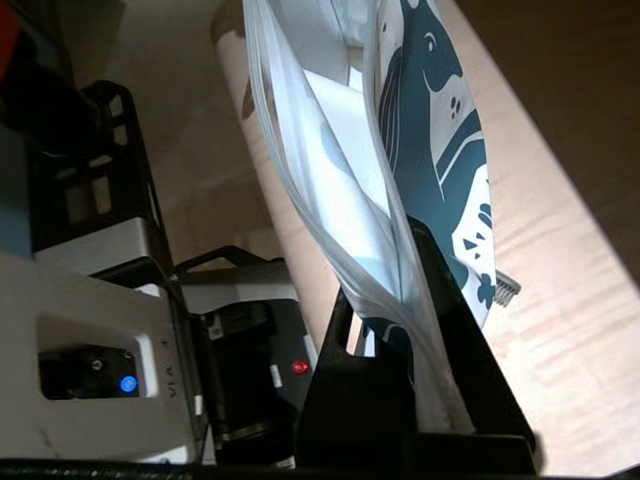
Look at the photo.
Tell which is farther away: the point at (201, 230) or the point at (173, 381).
Answer: The point at (201, 230)
Depth estimate for the point at (537, 284), please. [millimetres] A rough figure will do.
Answer: 270 mm
From the camera's point of view, which is nearer: the point at (196, 34) or the point at (639, 215)?
Answer: The point at (639, 215)
Is it the case that the point at (107, 342) lies farther from the camera than the point at (215, 340)? True or false?
Answer: False
How much distance lies between the point at (639, 215) and the point at (215, 340), point to point in millimetres? A rough figure will do.
Answer: 819 mm
